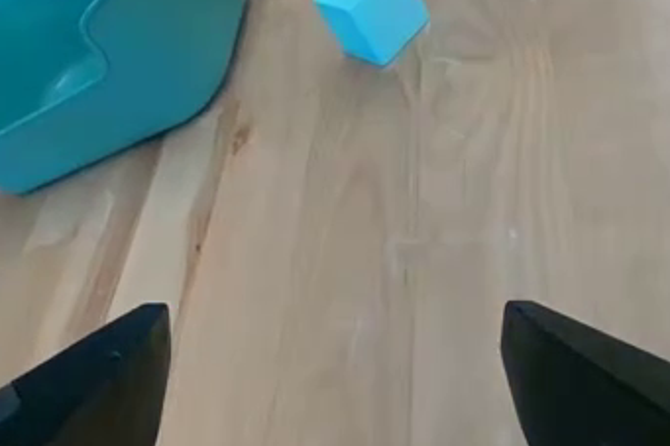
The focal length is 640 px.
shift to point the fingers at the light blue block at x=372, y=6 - 26 millimeters to the right; 45 millimeters up.
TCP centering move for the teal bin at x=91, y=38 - 89 millimeters to the left; 31 millimeters up.
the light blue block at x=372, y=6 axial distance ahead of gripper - 160 millimeters.
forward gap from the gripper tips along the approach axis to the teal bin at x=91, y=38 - 183 millimeters.
